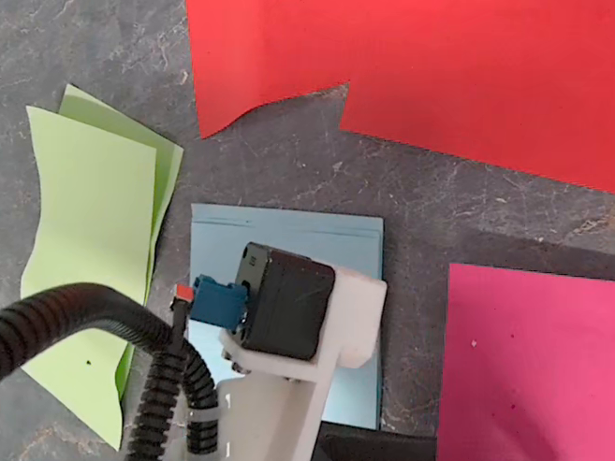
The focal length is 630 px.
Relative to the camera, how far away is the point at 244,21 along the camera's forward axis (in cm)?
38.4

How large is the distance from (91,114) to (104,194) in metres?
0.064

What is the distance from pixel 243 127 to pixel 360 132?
0.092m

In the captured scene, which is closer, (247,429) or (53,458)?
(247,429)

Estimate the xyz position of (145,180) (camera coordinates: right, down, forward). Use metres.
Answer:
(-0.105, -0.032, 0.438)

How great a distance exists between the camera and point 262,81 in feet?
1.232

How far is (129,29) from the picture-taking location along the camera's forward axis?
0.468 metres

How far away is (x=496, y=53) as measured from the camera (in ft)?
0.914

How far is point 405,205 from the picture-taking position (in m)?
0.313

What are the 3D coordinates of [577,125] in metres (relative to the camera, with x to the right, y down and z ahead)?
(0.116, -0.042, 0.255)

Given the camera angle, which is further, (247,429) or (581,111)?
(581,111)

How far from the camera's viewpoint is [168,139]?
43.8cm

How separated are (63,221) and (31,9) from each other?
176 mm

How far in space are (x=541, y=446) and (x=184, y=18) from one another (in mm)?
327

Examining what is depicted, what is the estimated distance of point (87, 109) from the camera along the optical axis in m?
0.498

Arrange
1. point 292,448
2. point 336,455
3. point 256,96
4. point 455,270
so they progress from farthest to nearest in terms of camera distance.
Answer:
point 256,96 > point 455,270 > point 336,455 > point 292,448

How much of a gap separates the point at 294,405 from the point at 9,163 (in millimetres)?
455

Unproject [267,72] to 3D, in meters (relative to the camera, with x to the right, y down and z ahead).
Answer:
(-0.021, -0.087, 0.373)

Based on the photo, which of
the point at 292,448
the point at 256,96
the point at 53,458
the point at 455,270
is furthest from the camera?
the point at 53,458

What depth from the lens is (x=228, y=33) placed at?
15.52 inches

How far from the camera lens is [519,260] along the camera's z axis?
0.273 metres

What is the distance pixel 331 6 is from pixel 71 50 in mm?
263
